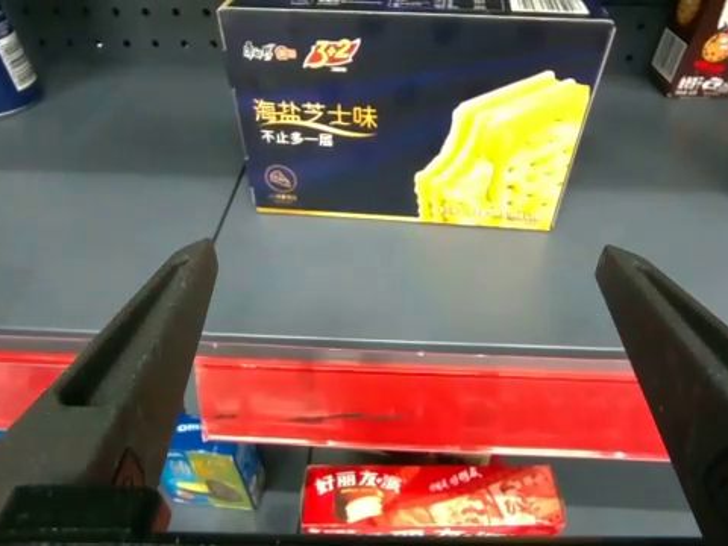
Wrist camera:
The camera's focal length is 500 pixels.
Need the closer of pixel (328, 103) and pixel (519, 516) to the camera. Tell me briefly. The nearer one is pixel (328, 103).
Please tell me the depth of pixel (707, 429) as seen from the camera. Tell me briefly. Its depth is about 3.2 inches.
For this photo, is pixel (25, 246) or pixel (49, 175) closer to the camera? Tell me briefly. Should be pixel (25, 246).
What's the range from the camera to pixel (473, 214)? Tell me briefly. Somewhere near 10.8 inches.
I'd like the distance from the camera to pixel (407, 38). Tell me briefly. The camera is 8.4 inches from pixel (407, 38).
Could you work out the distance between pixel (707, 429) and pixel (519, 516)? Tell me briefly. Approximately 17.6 inches.
